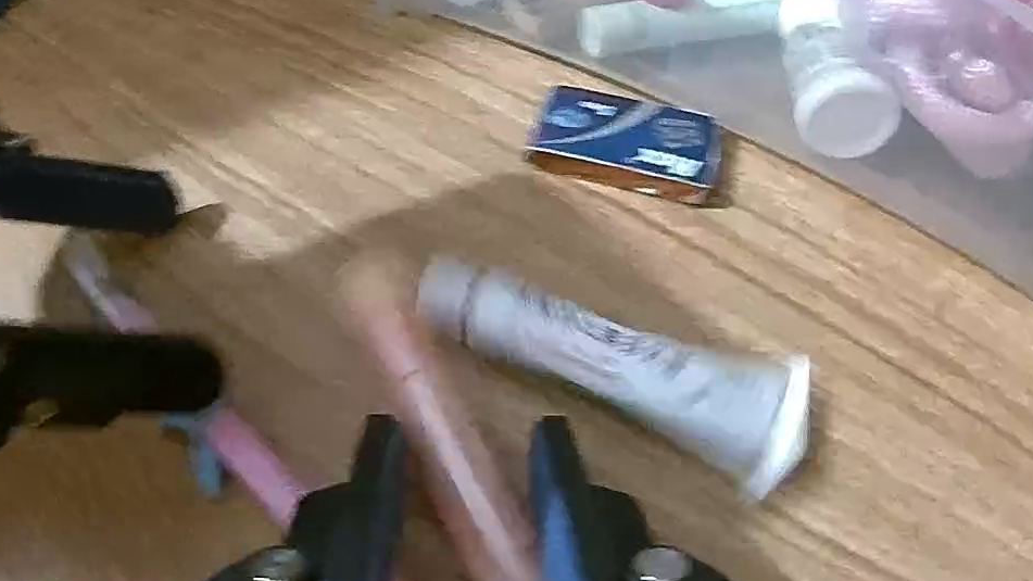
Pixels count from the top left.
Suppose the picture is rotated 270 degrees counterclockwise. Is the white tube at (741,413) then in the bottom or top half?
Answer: Bottom.
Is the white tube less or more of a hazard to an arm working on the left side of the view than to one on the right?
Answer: Less.
